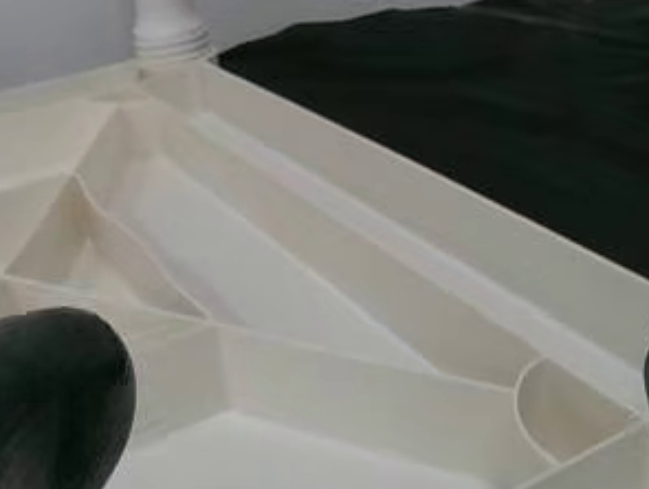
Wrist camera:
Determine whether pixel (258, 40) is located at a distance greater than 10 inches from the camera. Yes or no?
yes
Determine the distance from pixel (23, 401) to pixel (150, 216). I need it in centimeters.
36.1 centimeters
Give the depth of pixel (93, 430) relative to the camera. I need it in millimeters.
90 millimeters
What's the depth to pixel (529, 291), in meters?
0.305 meters
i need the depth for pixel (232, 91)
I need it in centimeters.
52.8 centimeters
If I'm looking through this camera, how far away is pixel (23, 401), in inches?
3.0 inches
